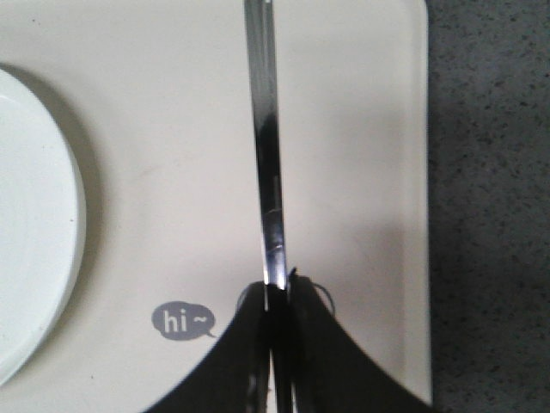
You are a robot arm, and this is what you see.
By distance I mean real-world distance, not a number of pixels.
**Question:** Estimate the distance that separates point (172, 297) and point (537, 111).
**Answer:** 193 mm

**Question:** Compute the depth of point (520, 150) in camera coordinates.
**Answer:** 195 mm

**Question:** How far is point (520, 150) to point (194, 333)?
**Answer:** 174 mm

